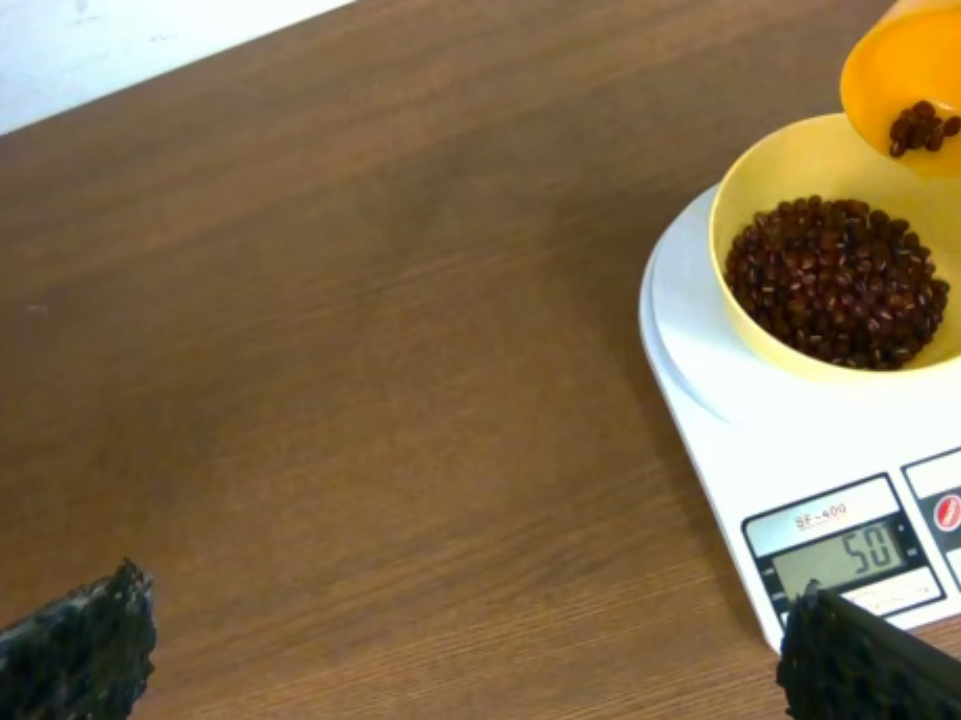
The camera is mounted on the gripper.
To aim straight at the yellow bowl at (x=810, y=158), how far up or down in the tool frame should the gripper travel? Up: 1.1 inches
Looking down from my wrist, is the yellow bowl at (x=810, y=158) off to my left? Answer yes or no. No
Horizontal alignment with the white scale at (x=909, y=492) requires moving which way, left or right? Right
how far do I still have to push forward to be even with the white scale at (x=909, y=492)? 6.7 inches
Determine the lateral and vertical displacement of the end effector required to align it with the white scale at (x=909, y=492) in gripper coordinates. Right: 7.4 inches and down: 4.0 inches
